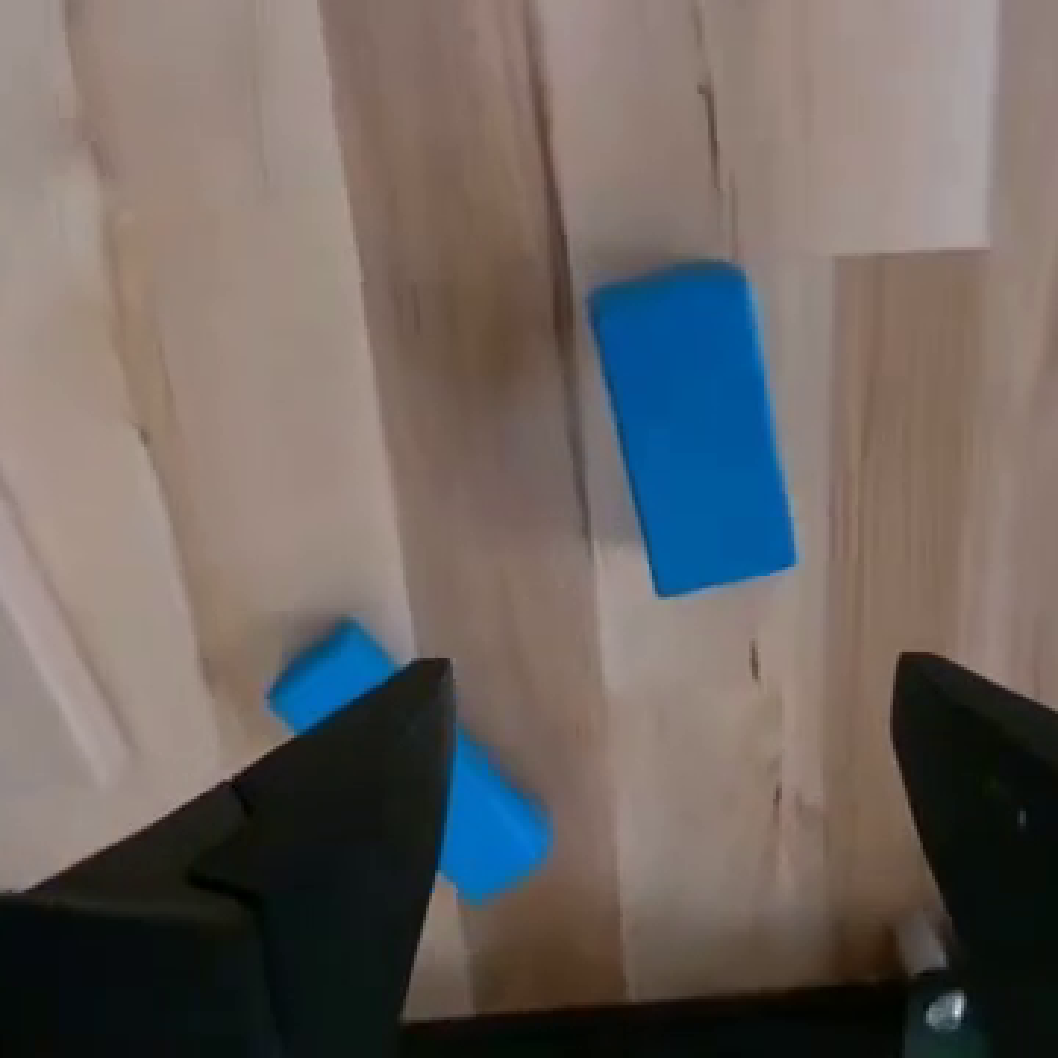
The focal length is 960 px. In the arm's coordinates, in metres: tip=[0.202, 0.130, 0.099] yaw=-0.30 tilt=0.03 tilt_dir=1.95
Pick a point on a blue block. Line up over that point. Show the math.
Blue block: pixel (686, 433)
Spot straight below the gripper: (657, 487)
Offset right in the image ≈ 0.005 m
Offset up in the image ≈ 0.011 m
Image right, in the arm's axes = (cos(yaw), sin(yaw)) = (cos(-0.30), sin(-0.30)) = (0.955, -0.296)
Image up, in the arm's axes = (-sin(yaw), cos(yaw)) = (0.296, 0.955)
Move = offset right × image right + offset up × image up = 0.005 × (0.955, -0.296) + 0.011 × (0.296, 0.955) = (0.008, 0.009) m
Goal = tip + move = (0.202, 0.130) + (0.008, 0.009) = (0.210, 0.139) m
Distance to move = √(0.008² + 0.009²) = 0.012 m
Lined up to begin with (within 0.02 m)? 0.012 < 0.02, so yes
